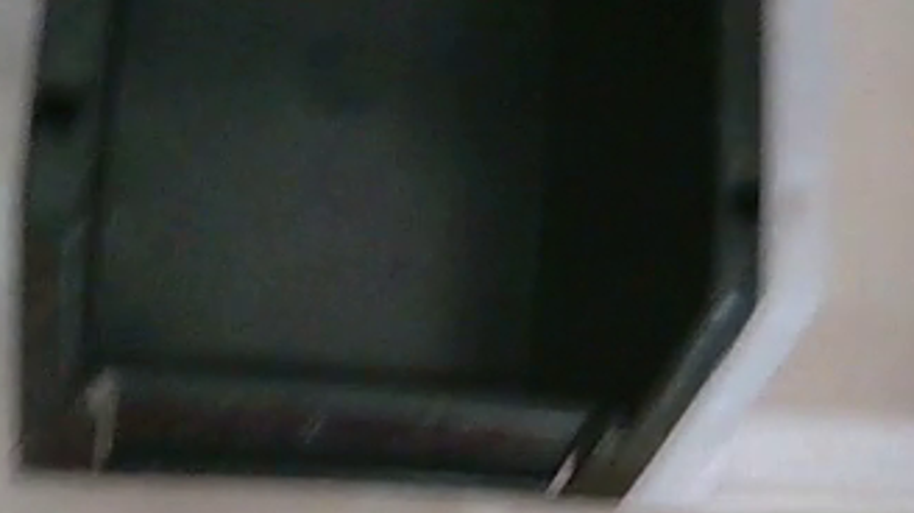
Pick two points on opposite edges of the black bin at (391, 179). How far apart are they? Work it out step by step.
Physical size ~ 11.8 cm
Edge pixels: (43, 41), (759, 63)
Apparent size = sqrt((759 - 43)**2 + (63 - 41)**2) = 716 px
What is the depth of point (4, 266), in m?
0.226
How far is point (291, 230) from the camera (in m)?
0.241
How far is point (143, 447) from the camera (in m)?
0.196
